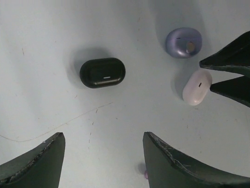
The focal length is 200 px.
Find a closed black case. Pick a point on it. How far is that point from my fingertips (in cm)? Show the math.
Where the fingertips would meet: at (103, 136), depth ≈ 14.9 cm
Closed black case: at (102, 72), depth ≈ 27.4 cm
Ahead = object depth − fingertip depth = 27.4 − 14.9 = 12.5 cm
Right of the fingertips ≈ -0.3 cm
Down from the fingertips ≈ -7.2 cm
Straight-line distance = √(ahead² + right² + down²) = √(12.5² + (-0.3)² + (-7.2)²) = 14.4 cm
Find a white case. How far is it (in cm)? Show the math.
Location: (197, 86)
Opposite edges: (187, 81), (206, 93)
Span in pixels = √((206 − 187)² + (93 − 81)²) = 22 px
Physical span ≈ 3.8 cm
Depth = focal length × physical span ÷ span in pixels = 200 × 3.8 ÷ 22 = 34.5 cm
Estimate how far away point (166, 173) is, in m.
0.09
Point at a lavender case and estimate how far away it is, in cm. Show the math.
Location: (184, 42)
Opposite edges: (183, 27), (183, 58)
Span in pixels = 58 − 27 = 31 px
Physical span ≈ 4.8 cm
Depth = focal length × physical span ÷ span in pixels = 200 × 4.8 ÷ 31 = 31.0 cm
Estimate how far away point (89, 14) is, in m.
0.28
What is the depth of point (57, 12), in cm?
26.8
